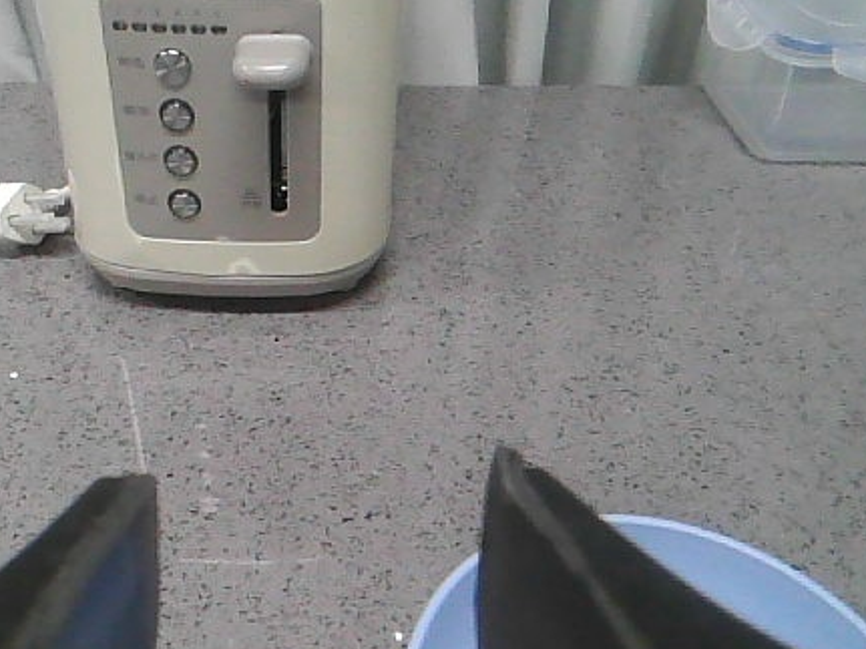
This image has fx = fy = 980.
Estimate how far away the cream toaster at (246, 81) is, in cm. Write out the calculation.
True size: about 14.0 cm
Edge pixels: (53, 81), (396, 81)
Apparent size = 396 - 53 = 343 px
Distance from the camera = focal length * true size / apparent size = 980 * 14.0 / 343 = 40.0 cm
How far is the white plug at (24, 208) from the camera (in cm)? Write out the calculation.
True size: about 3.0 cm
Edge pixels: (24, 183), (24, 244)
Apparent size = 244 - 183 = 61 px
Distance from the camera = focal length * true size / apparent size = 980 * 3.0 / 61 = 48.2 cm
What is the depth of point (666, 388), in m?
0.426
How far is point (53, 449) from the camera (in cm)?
39.6
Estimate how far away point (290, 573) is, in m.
0.349
